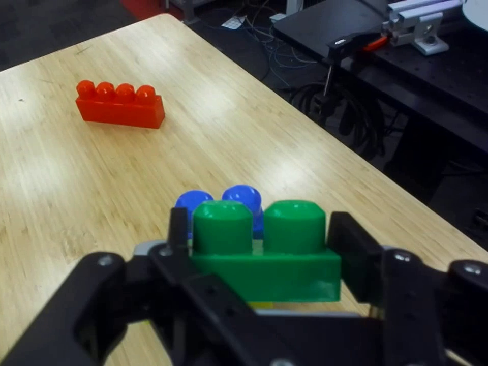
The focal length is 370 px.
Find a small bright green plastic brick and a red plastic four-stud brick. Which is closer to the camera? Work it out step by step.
Small bright green plastic brick: at (267, 241), depth ≈ 15.9 cm
Red plastic four-stud brick: at (119, 102), depth ≈ 54.3 cm
Depths: 15.9 < 54.3
Answer: small bright green plastic brick
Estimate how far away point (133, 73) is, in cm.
66.3
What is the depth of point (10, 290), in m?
0.408
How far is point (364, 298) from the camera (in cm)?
13.4
